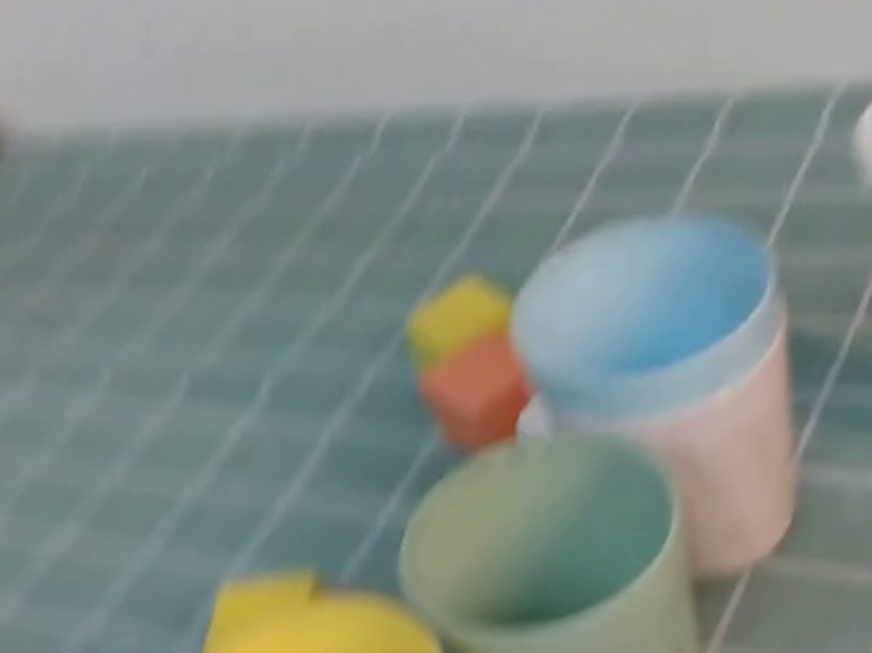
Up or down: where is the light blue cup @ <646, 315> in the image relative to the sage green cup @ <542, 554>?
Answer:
up
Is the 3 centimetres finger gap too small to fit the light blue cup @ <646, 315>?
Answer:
Yes
